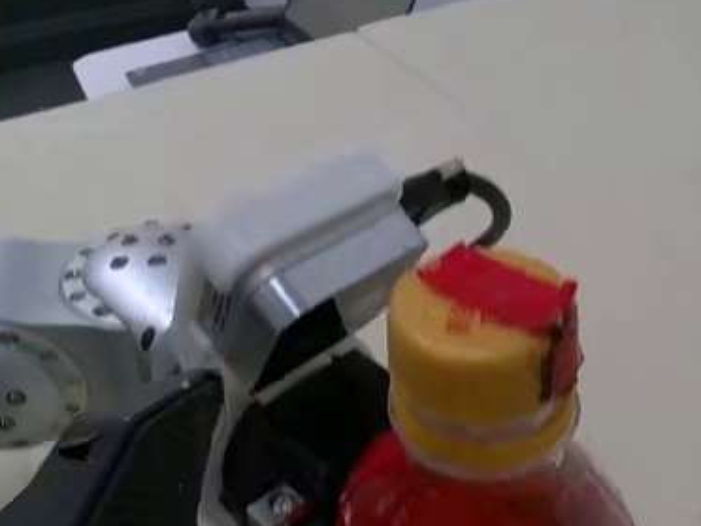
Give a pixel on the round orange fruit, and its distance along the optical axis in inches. This image doesn't seem to have a round orange fruit in it.
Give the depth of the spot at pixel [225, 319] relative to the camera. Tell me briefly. About 5.7 inches.
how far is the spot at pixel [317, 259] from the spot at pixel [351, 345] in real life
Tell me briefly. Straight line: 2.4 inches.
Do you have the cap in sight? Yes.
